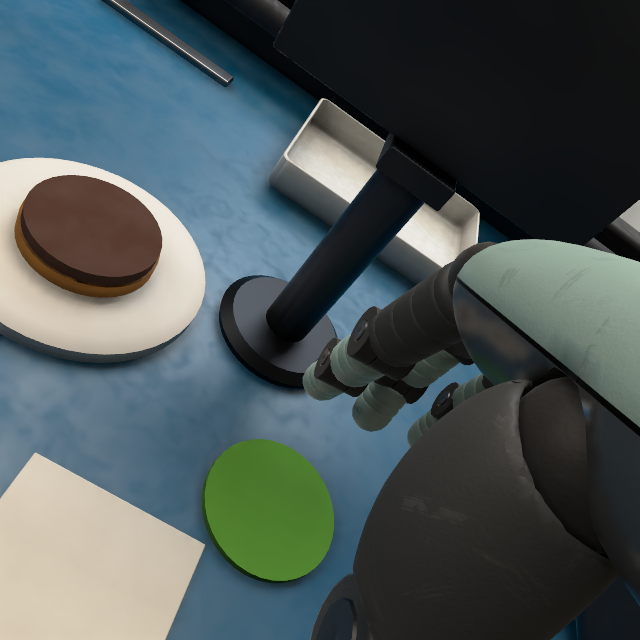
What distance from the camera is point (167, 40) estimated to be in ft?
2.546

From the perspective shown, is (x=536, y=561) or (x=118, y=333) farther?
(x=118, y=333)

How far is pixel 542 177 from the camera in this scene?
413 millimetres

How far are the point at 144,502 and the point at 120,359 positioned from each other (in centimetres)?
11.4

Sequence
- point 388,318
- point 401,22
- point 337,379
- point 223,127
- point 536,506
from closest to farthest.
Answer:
point 536,506 < point 388,318 < point 337,379 < point 401,22 < point 223,127

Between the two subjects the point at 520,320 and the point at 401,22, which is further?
the point at 401,22

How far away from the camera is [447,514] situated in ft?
0.249

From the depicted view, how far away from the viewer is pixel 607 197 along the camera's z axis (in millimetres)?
411

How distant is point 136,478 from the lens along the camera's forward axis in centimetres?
42.2

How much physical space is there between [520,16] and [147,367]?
0.357 metres

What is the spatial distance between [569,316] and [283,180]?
0.649 m

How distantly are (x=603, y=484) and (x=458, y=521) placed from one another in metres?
0.019

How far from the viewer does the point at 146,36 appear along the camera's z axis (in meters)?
0.772

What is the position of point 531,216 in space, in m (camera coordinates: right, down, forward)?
(0.151, -0.074, 0.433)

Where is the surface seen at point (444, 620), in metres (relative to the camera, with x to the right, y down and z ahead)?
(0.016, 0.038, 0.077)

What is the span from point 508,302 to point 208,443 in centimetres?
40.4

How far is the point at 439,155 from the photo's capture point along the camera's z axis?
421 millimetres

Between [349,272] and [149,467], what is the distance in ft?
0.702

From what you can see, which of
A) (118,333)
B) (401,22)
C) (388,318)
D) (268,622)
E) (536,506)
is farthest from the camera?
(118,333)

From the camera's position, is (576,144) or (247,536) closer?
(576,144)

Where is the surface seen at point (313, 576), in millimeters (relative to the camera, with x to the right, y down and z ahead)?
(-5, 191, 449)

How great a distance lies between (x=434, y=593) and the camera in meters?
0.077

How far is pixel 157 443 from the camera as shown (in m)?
0.447
